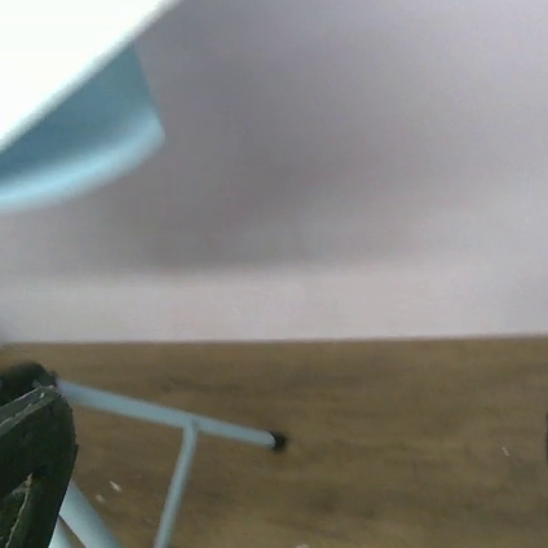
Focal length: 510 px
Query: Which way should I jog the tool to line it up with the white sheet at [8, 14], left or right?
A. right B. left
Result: B
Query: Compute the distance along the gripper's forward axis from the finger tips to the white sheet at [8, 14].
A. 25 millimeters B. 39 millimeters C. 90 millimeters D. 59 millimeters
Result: D
